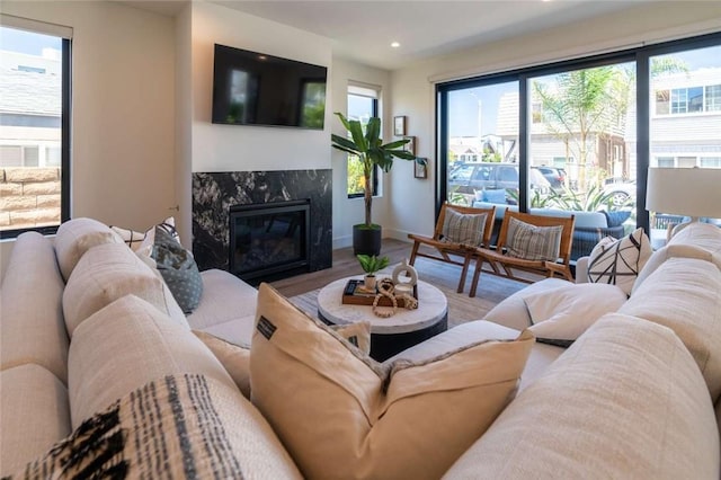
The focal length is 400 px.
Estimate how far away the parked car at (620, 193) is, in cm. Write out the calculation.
Endpoints: (603, 189), (635, 189)
Physical size ~ 32.5 cm
Size in the image = 635 - 603 = 32 px
Depth = focal length * physical size / size in the image = 400 * 32.5 / 32 = 406.2 cm
